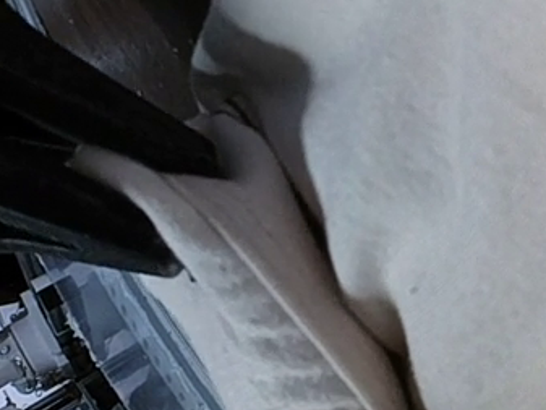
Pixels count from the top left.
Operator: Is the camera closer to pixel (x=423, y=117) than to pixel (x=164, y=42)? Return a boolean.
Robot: True
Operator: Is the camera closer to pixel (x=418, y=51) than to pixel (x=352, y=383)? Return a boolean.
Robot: True
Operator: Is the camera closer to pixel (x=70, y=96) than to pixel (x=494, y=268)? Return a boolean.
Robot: False
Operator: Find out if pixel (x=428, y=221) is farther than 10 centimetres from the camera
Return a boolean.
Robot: False
